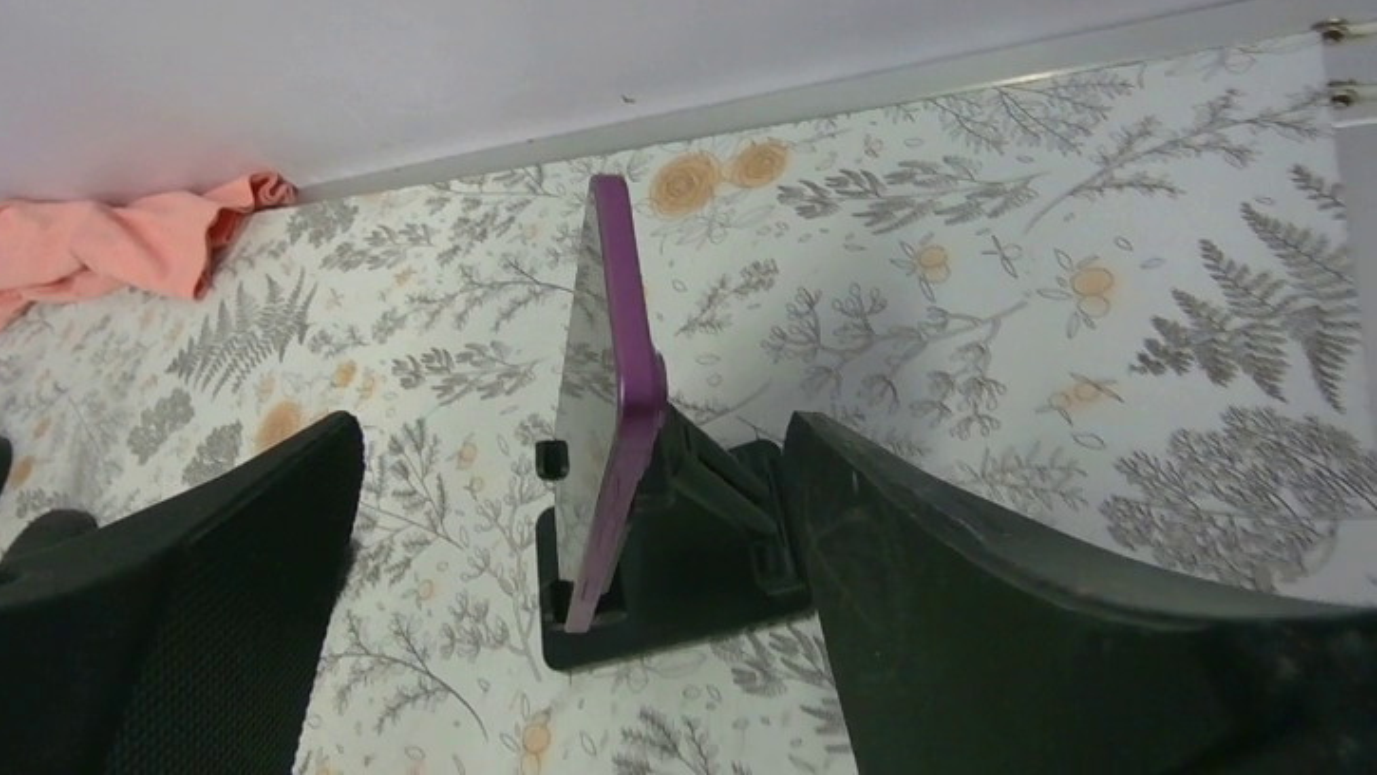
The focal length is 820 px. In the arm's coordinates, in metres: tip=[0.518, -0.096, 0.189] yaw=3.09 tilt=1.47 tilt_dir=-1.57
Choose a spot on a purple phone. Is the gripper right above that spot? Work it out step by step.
Purple phone: pixel (614, 380)
Where the gripper would land: (629, 470)
Gap right in the picture ≈ 0.002 m
Gap up in the picture ≈ 0.015 m
Picture right, in the arm's axes = (cos(yaw), sin(yaw)) = (cos(3.09), sin(3.09)) = (-0.999, 0.052)
Picture up, in the arm's axes = (-sin(yaw), cos(yaw)) = (-0.052, -0.999)
Move = gap right × picture right + gap up × picture up = 0.002 × (-0.999, 0.052) + 0.015 × (-0.052, -0.999) = (-0.003, -0.015) m
New position = tip + move = (0.518, -0.096) + (-0.003, -0.015) = (0.515, -0.111) m
Length of the move = √((-0.003)² + (-0.015)²) = 0.015 m
Lined up (within 0.02 m)? 0.015 < 0.02, so yes
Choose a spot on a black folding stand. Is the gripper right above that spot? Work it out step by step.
Black folding stand: pixel (709, 580)
Where the gripper would land: (629, 470)
Gap right in the picture ≈ -0.048 m, ignoring height (the point only appears right of the landing spot because of the viewpoint)
Gap up in the picture ≈ 0.026 m, ignoring height (the point only appears below the landing spot because of the viewpoint)
Picture right, in the arm's axes = (cos(yaw), sin(yaw)) = (cos(3.09), sin(3.09)) = (-0.999, 0.052)
Picture up, in the arm's axes = (-sin(yaw), cos(yaw)) = (-0.052, -0.999)
Move = gap right × picture right + gap up × picture up = -0.048 × (-0.999, 0.052) + 0.026 × (-0.052, -0.999) = (0.047, -0.028) m
New position = tip + move = (0.518, -0.096) + (0.047, -0.028) = (0.565, -0.124) m
Length of the move = √(0.047² + (-0.028)²) = 0.055 m
Lined up (within 0.02 m)? 0.055 ≥ 0.02, so no
